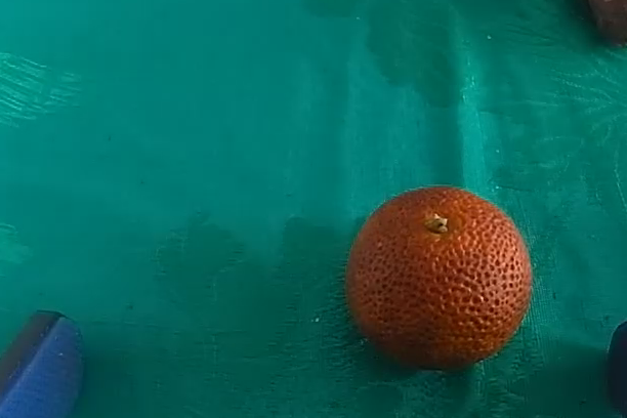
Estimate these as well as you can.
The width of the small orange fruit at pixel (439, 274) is 3 centimetres.
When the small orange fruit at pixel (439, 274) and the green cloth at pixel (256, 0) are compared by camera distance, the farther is the green cloth.
